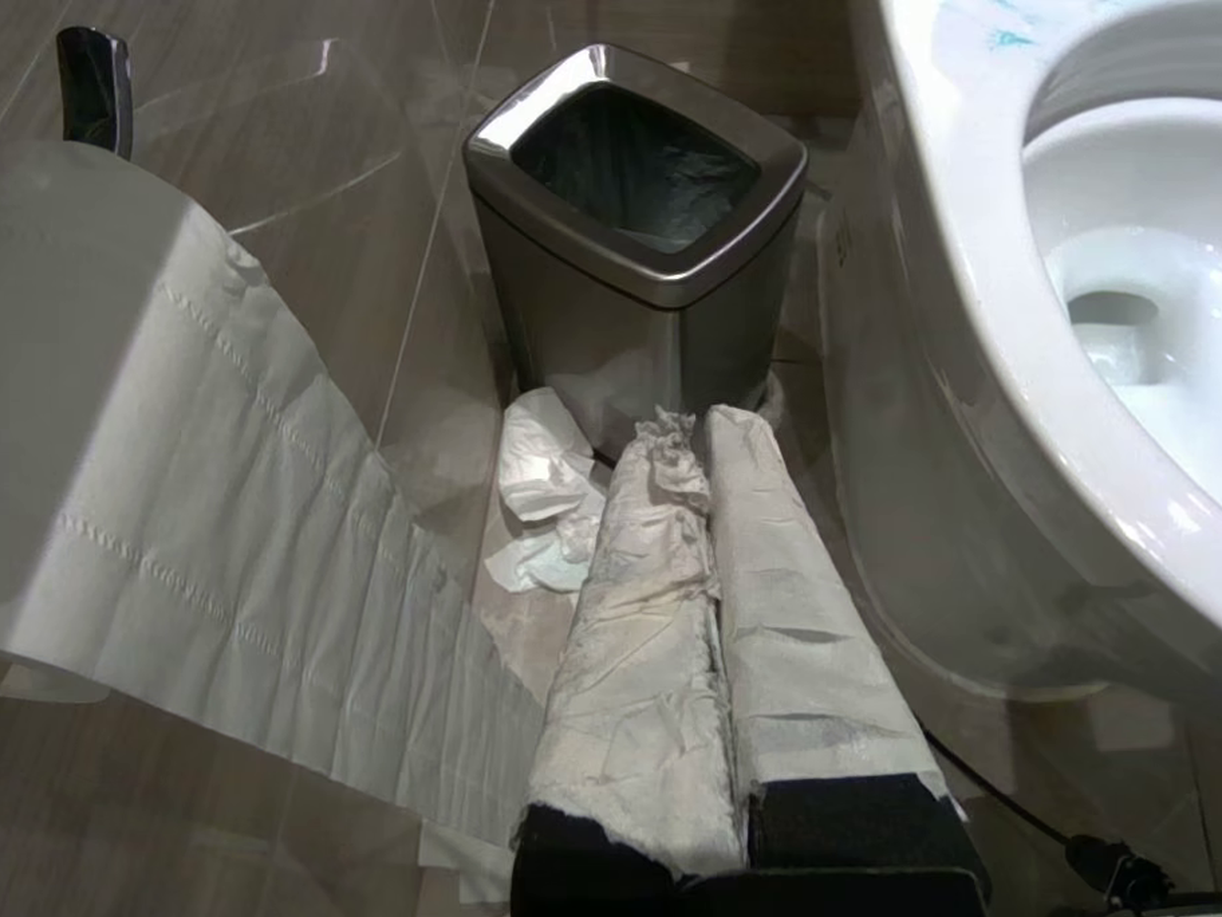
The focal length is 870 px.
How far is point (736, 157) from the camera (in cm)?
64.1
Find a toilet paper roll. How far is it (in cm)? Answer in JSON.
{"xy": [89, 504], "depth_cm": 15.8}
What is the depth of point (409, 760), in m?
0.329
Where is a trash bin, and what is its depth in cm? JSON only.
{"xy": [637, 182], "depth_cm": 72.1}
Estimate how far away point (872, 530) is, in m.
0.740
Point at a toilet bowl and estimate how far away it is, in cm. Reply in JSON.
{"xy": [1142, 236], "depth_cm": 58.7}
